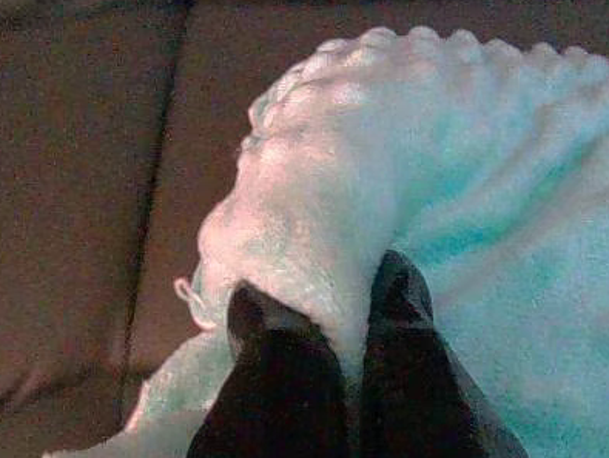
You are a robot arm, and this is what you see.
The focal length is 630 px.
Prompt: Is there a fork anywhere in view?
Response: No, there isn't one.

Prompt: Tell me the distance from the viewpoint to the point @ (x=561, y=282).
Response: Around 11.2 centimetres.

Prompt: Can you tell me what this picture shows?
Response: Two dark gripper fingers are at a soft, pale white and turquoise cloth with a bumpy edge, lying on a dark brown surface with a seam or line across it.

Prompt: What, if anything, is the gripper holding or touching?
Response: It appears to be touching a soft, pale fabric with its two dark fingertips.

